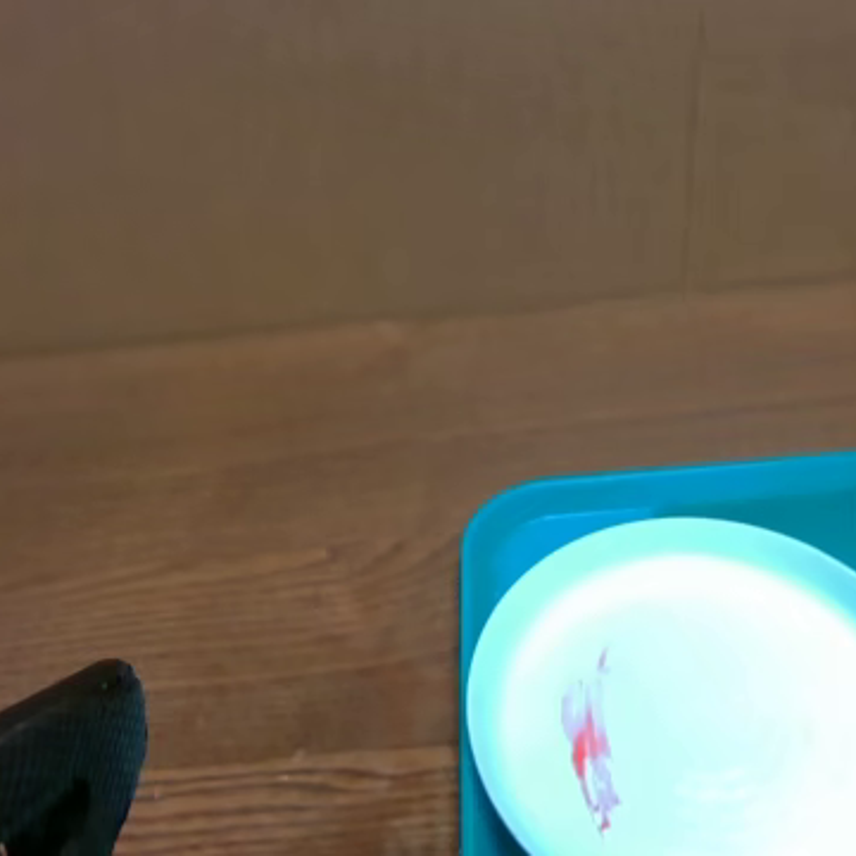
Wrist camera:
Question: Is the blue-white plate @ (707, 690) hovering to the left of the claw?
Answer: nope

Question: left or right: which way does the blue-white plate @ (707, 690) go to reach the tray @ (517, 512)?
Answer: left

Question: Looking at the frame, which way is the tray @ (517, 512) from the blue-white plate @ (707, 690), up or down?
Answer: up

